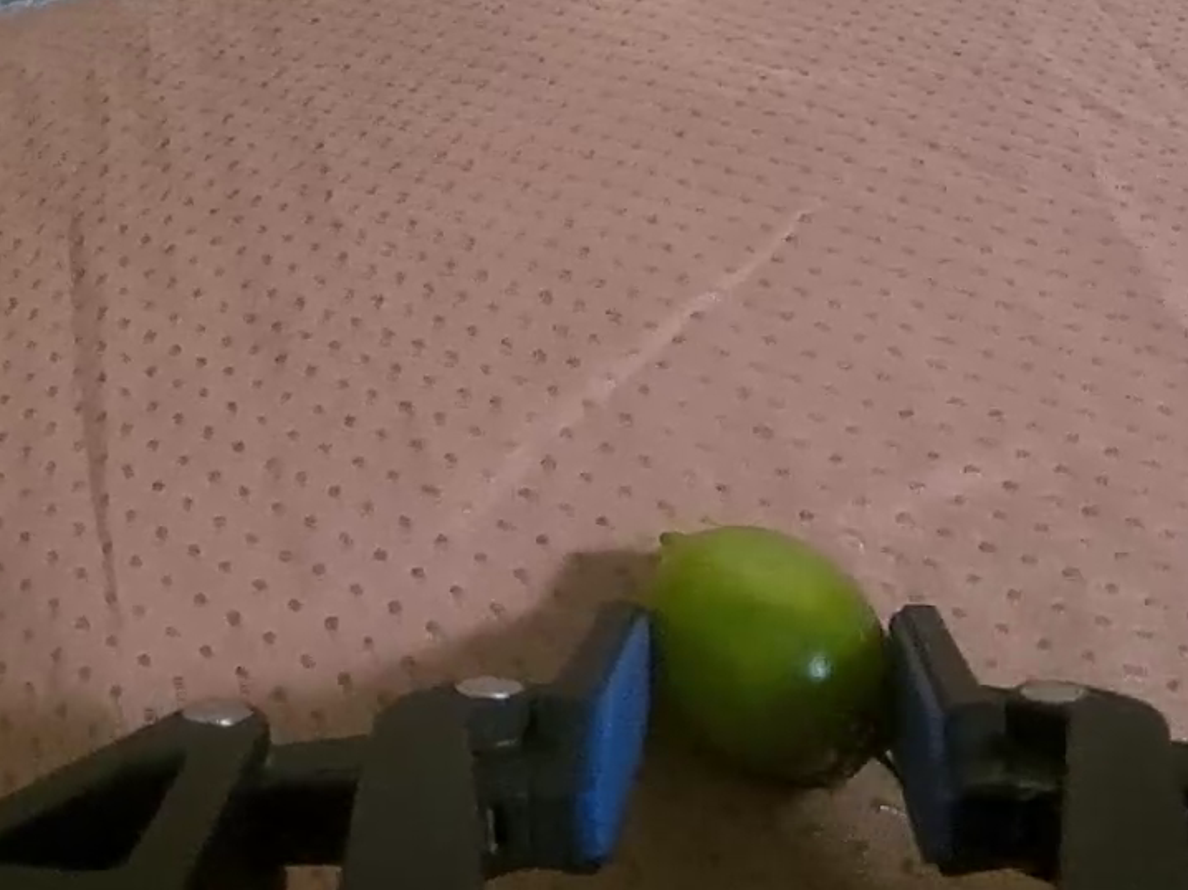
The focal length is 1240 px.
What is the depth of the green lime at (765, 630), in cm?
15.4
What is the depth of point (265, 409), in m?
0.20
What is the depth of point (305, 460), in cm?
19.5
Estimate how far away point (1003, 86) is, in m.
0.29
